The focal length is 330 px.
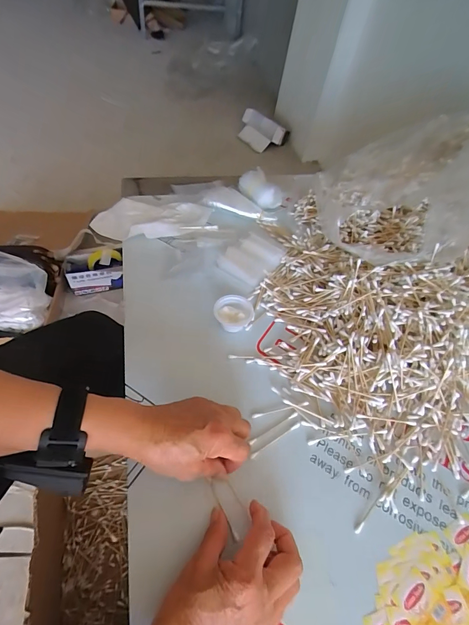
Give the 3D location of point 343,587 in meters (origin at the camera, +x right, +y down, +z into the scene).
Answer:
(0.104, 0.262, 0.313)

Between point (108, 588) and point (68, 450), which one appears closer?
point (68, 450)

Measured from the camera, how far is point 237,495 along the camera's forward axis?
0.345 meters

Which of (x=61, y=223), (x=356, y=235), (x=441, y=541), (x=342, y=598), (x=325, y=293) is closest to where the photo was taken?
(x=342, y=598)

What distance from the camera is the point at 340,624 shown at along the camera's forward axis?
0.297 m

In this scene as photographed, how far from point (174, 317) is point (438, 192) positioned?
490 mm

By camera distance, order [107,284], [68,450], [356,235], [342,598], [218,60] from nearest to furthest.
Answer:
[68,450], [342,598], [356,235], [107,284], [218,60]

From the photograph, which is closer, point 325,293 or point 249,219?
point 325,293

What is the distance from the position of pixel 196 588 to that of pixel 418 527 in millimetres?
241

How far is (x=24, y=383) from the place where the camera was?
0.923ft

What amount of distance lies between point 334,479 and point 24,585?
0.666m

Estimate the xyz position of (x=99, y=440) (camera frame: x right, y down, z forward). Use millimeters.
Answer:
(-116, 110, 284)

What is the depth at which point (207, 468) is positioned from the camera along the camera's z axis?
1.055 feet

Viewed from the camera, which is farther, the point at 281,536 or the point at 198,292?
the point at 198,292

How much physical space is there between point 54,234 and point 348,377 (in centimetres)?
120.8

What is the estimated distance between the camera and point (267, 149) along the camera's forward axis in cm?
162.9

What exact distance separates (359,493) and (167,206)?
0.524 metres

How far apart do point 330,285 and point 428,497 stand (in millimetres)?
279

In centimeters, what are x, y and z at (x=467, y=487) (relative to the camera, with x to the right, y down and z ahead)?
(26.4, 19.8, 37.3)

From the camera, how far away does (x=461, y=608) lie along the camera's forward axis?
30.8 cm

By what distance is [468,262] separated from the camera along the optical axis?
1.735ft

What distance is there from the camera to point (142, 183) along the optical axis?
0.669 metres

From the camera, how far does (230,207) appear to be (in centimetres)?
60.5
